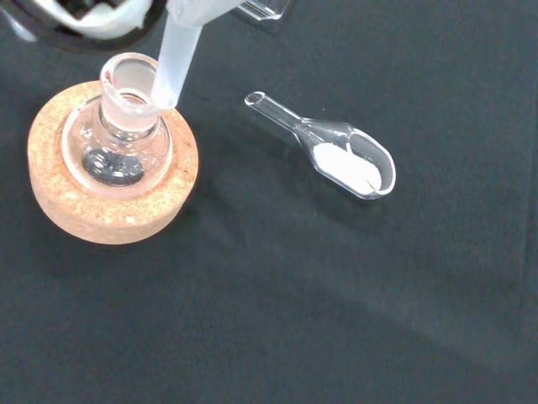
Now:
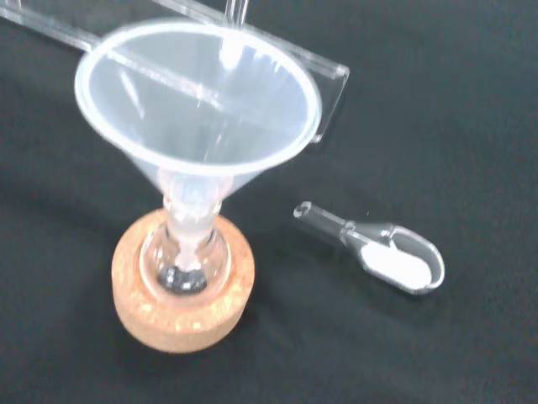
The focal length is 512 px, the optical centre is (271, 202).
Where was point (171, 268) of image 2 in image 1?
[100, 153]
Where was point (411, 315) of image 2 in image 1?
[356, 220]
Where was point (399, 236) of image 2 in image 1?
[355, 138]
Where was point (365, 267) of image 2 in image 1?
[316, 167]
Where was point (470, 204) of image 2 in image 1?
[428, 110]
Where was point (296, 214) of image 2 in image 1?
[247, 102]
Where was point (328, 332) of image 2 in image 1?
[271, 233]
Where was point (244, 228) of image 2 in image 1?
[188, 114]
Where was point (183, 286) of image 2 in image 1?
[115, 175]
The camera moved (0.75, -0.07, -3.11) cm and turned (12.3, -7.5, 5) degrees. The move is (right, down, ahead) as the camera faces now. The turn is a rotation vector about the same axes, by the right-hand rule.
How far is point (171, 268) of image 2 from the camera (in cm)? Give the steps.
Match in image 1: (100, 153)
Lens distortion: small
Without the rotation = (100, 153) rotated by (-12.3, 7.5, -5) degrees = (172, 275)
Shift in y = 275 - 268 = 7 px, too small to triangulate
Estimated depth ≈ 27.1 cm
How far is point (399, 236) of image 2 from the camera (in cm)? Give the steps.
Match in image 1: (355, 138)
Lens distortion: small
Without the rotation = (355, 138) rotated by (-12.3, 7.5, -5) degrees = (424, 238)
Shift in x = 424 - 399 = 25 px
Pixels from centre = 424 - 271 = 153 px
Depth = (focal length * move right - pixels from centre * move ahead) / shift = (512 * 0.75 - 153 * (-3.11)) / 25 = (384 - (-475.83)) / 25 = 859.83 / 25 = 34.4 cm
